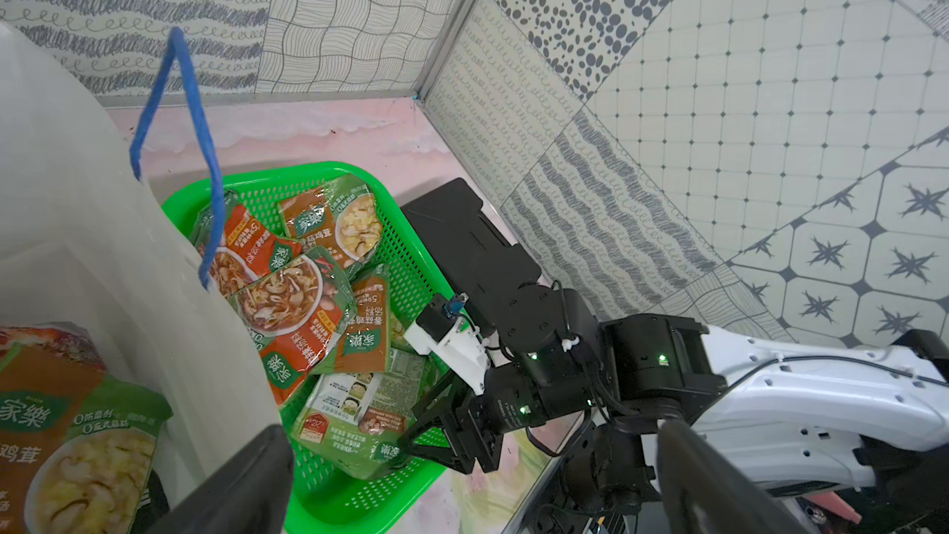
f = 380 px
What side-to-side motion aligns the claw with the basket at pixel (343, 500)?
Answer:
For the fingers to line up with the basket at pixel (343, 500), the hand should shift 130 millimeters left.
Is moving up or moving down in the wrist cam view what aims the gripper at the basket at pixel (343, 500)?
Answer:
In the camera picture, the vertical way to aim at the basket at pixel (343, 500) is down.
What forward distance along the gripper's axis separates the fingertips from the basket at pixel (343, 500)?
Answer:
The forward offset of the basket at pixel (343, 500) from the gripper's fingertips along the gripper's pointing direction is 161 millimeters.
